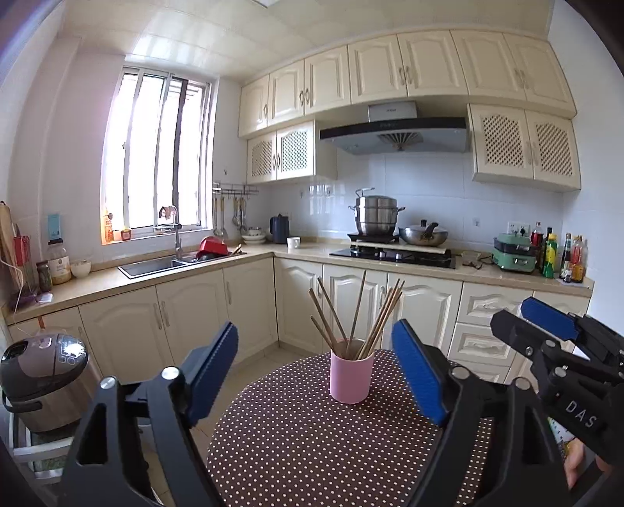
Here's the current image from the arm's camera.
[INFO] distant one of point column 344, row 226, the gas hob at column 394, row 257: point column 344, row 226
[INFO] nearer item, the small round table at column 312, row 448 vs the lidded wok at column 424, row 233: the small round table
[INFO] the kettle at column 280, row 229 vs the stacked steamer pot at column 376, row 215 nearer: the stacked steamer pot
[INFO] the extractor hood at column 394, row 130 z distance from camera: 1.15 m
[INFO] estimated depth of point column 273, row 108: 1.67 m
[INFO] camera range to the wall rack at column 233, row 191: 2.01 m
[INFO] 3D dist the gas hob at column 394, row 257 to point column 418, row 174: 0.72 m
